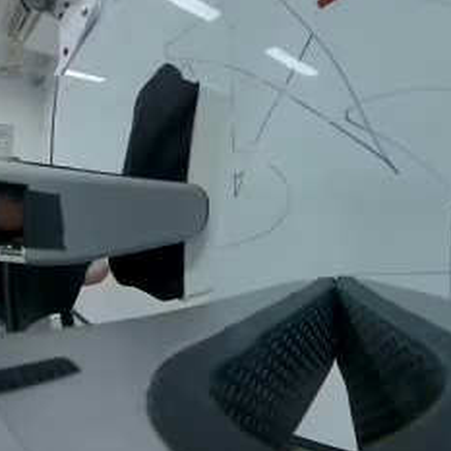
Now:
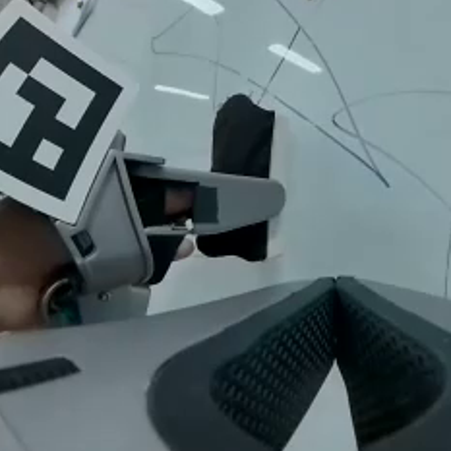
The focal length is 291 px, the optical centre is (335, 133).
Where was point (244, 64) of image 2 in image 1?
[260, 68]
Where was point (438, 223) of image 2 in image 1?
[442, 203]
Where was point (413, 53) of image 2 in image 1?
[415, 55]
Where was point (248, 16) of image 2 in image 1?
[262, 23]
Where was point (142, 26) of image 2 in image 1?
[154, 32]
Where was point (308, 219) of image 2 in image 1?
[325, 206]
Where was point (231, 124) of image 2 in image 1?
moved
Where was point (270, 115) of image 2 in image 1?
moved
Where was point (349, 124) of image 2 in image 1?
[360, 119]
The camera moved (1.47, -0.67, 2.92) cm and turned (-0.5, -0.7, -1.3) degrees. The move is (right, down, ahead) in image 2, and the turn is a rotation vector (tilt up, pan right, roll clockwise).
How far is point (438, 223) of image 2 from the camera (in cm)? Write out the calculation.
Same point in image 1: (442, 203)
Lens distortion: too large to triangulate
Depth by eye ≈ 18.9 cm
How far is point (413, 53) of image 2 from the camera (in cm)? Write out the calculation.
Same point in image 1: (415, 55)
Lens distortion: small
Without the rotation = (415, 55) rotated by (0.5, 0.7, 1.3) degrees = (421, 54)
Shift in x = 421 - 413 = 8 px, too small to triangulate
Depth by eye ≈ 21.0 cm
